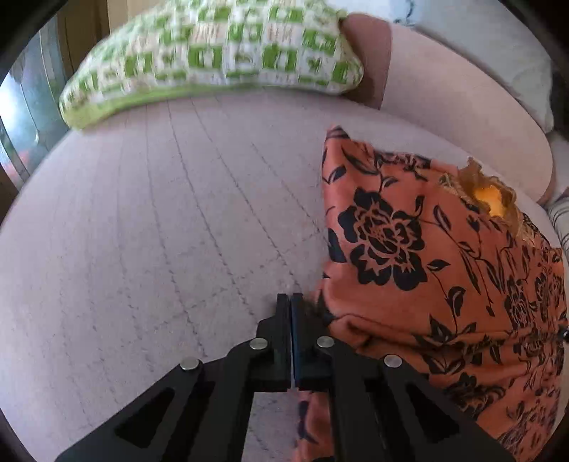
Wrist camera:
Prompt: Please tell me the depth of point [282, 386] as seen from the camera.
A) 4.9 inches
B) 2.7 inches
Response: B

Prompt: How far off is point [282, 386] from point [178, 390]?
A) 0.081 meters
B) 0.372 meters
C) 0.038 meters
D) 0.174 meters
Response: C

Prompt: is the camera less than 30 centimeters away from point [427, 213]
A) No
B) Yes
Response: B

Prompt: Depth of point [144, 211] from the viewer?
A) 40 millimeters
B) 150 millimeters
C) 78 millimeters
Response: B

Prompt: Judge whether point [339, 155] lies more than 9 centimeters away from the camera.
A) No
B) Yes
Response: B

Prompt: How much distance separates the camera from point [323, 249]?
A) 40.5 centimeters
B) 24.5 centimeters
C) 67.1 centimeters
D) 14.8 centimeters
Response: D

